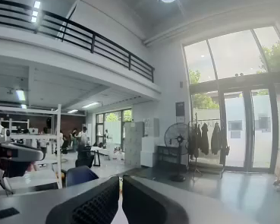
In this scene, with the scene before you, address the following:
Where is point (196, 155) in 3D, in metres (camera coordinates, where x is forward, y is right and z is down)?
(2.977, 1.625, 1.200)

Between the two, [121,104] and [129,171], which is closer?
[129,171]

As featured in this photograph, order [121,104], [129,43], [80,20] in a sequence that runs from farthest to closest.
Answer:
[121,104]
[129,43]
[80,20]

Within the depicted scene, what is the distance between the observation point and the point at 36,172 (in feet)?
5.214

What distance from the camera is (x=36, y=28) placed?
5.176 feet

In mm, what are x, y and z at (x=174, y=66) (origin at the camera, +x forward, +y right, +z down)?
(4276, 1368, -1748)

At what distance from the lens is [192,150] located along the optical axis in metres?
3.272

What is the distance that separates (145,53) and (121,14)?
1811 mm

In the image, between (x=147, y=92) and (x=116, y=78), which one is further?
(x=147, y=92)

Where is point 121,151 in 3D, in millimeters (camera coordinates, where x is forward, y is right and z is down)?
(5366, -908, 1954)

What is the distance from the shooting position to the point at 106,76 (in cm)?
256.8

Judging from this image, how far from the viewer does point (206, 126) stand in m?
3.217

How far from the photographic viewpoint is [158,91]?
4338 mm

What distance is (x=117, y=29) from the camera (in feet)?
11.488

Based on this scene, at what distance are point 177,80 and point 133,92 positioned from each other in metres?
1.844

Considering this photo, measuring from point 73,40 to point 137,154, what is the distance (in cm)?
421.3

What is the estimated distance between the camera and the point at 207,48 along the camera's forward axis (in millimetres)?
3825

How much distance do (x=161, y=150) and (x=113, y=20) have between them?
489.7cm

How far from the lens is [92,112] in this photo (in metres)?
5.990

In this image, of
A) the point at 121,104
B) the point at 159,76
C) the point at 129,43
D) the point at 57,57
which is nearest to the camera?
the point at 57,57

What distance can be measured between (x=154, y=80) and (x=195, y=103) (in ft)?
5.969

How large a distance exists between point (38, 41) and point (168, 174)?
4401 mm

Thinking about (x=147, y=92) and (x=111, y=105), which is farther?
(x=111, y=105)
